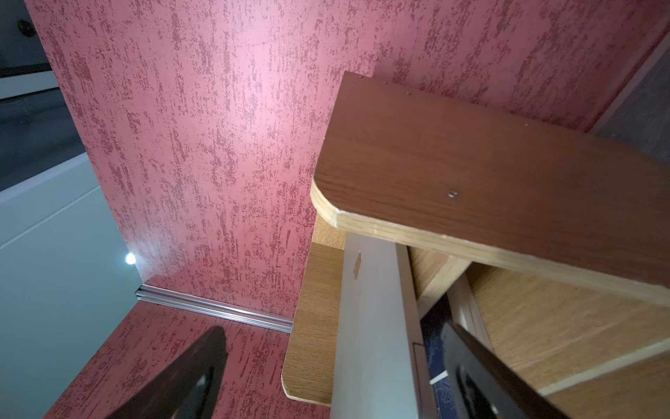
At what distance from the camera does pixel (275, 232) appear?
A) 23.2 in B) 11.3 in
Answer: A) 23.2 in
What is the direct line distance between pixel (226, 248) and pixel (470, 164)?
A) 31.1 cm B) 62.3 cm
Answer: B) 62.3 cm
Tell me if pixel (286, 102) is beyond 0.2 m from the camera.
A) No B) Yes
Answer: B) Yes
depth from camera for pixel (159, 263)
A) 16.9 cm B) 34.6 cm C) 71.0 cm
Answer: C) 71.0 cm
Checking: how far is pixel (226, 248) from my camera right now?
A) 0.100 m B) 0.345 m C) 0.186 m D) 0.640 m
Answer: D) 0.640 m
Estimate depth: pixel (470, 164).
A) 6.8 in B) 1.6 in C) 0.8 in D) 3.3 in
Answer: A) 6.8 in
